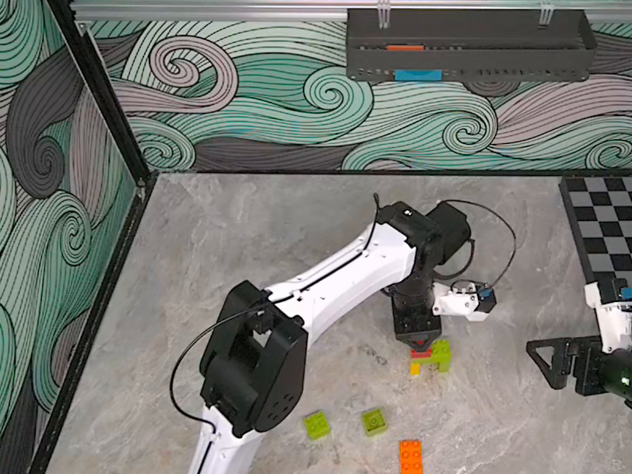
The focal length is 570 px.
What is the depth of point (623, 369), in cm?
68.3
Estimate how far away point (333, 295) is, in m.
0.574
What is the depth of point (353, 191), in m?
1.209
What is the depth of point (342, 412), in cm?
89.6
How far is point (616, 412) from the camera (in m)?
0.900
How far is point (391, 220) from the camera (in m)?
0.676
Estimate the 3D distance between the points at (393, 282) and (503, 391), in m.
0.388
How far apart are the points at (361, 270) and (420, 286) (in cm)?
15.8
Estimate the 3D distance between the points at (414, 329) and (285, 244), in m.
0.419
